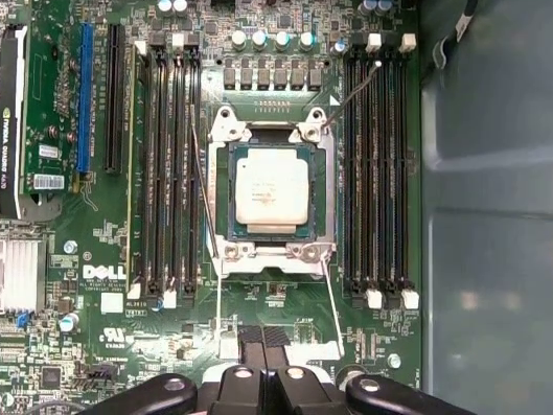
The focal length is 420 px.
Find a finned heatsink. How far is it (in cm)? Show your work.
Position in the image: (4, 274)
Edge pixels: (5, 240), (5, 312)
Size in the image = 312 − 240 = 72 px
Real size ≈ 4.2 cm
Depth = focal length × real size / size in the image = 420 × 4.2 / 72 = 24.5 cm
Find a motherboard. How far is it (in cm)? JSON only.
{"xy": [177, 182], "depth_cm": 24.9}
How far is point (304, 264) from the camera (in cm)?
23.6
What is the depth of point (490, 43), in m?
0.192
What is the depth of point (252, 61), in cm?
25.5
